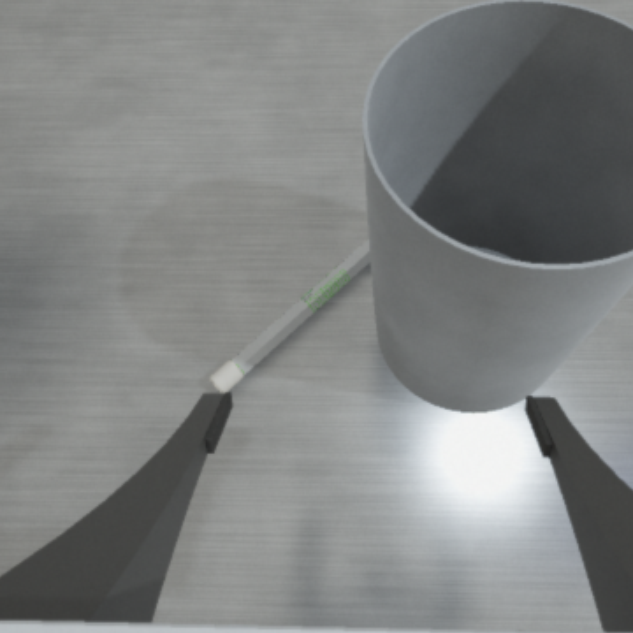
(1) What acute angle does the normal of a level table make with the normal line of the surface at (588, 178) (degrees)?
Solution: 89 degrees.
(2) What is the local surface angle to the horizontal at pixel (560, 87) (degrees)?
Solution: 90 degrees.
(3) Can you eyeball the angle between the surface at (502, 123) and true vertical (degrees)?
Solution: 1 degree.
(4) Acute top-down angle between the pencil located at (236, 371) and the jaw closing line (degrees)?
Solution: 47 degrees.
